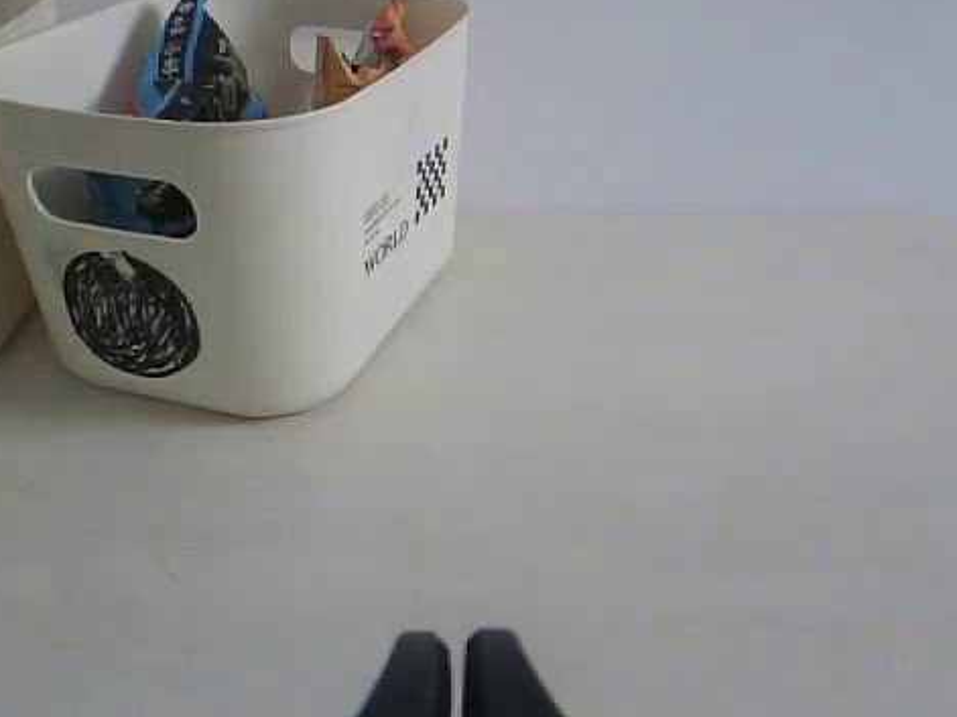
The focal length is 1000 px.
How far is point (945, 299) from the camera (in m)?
0.57
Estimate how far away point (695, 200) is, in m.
0.66
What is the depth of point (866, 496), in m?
0.42
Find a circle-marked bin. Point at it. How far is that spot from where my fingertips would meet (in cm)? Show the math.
Where the fingertips would meet: at (466, 698), depth ~ 12.0 cm
Circle-marked bin: at (254, 317), depth ~ 42.9 cm
Forward = object depth - fingertip depth = 42.9 - 12.0 = 30.9 cm
Right of the fingertips ~ -9.2 cm
Down from the fingertips ~ -8.1 cm
Straight-line distance = sqrt(forward**2 + right**2 + down**2) = sqrt(30.9**2 + (-9.2)**2 + (-8.1)**2) = 33.2 cm
